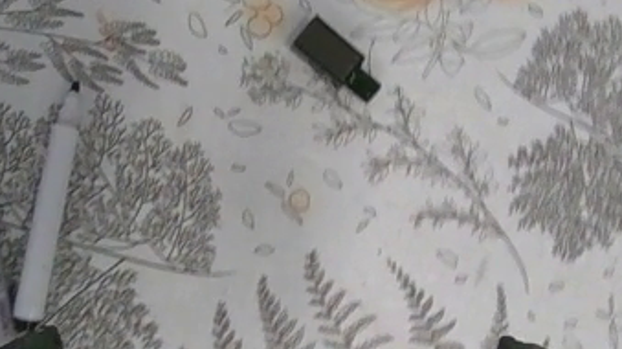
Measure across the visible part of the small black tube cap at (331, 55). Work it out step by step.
Actual span: about 3.4 cm
Edge pixels: (301, 29), (375, 94)
Span in pixels = sqrt((375 - 301)^2 + (94 - 29)^2) = 98 px
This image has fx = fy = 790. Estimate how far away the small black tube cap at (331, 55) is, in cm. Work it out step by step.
Depth = focal length * actual span / span in pixels = 790 * 3.4 / 98 = 27.4 cm
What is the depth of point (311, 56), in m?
0.267
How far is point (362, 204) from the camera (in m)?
0.284
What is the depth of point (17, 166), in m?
0.270
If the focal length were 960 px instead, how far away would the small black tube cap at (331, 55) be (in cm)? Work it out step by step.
Depth = focal length * actual span / span in pixels = 960 * 3.4 / 98 = 33.3 cm
